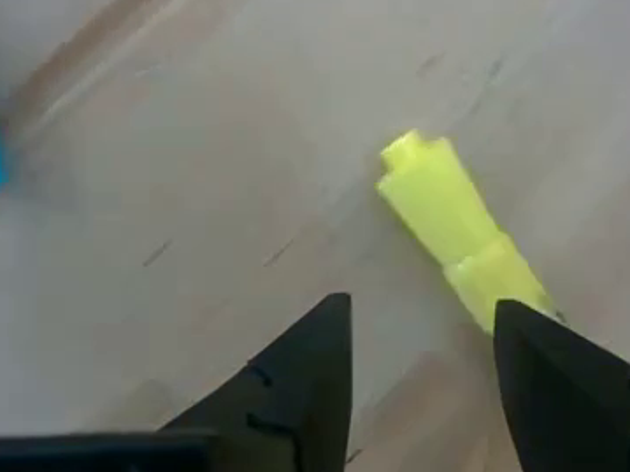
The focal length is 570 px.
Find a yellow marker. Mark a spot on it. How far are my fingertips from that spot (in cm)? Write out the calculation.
Where the fingertips would meet: at (431, 322), depth: about 11.0 cm
Yellow marker: at (458, 236), depth: about 11.9 cm
Forward = object depth - fingertip depth = 11.9 - 11.0 = 0.9 cm
Right of the fingertips: about 0.7 cm
Down from the fingertips: about -1.6 cm
Distance = sqrt(forward^2 + right^2 + down^2) = sqrt(0.9^2 + 0.7^2 + (-1.6)^2) = 2.0 cm
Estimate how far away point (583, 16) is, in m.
0.137
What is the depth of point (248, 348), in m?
0.122
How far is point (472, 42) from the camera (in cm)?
13.1
